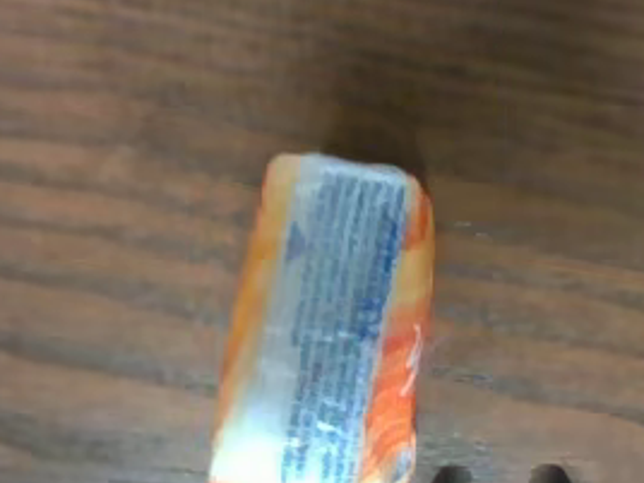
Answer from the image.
**distance camera the spot at (30,90)
Report lengths in millimetres. Number only.**
189

**Is the spot at (491,467) in excess of 400 millimeters from the lens?**
no

**From where this photo was taken, how far away is the spot at (241,474) (millimetres)? Number only.**
130

**what depth is the spot at (289,25) at
Report lengths in millimetres. Number only.**
185

**Say the depth of the spot at (546,34). Report lengths in millimetres. Number only.**
180

**Say the depth of the spot at (330,97). Report lengths in millimetres. Number only.**
184

**Estimate the camera's range to the spot at (210,111). Report lengths in millimetres. Number only.**
186

